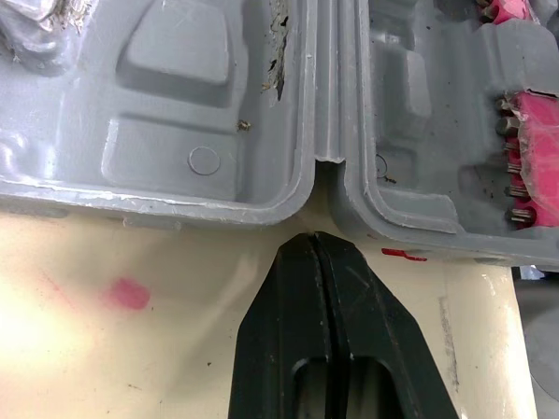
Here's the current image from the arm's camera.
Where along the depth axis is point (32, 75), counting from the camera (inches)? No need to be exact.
4 inches.
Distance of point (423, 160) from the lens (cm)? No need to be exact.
12 centimeters.
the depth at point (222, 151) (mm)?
96 millimeters.
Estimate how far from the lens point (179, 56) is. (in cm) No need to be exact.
10 centimeters.
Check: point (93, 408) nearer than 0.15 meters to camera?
Yes.
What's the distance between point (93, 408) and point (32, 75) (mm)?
80 millimeters.
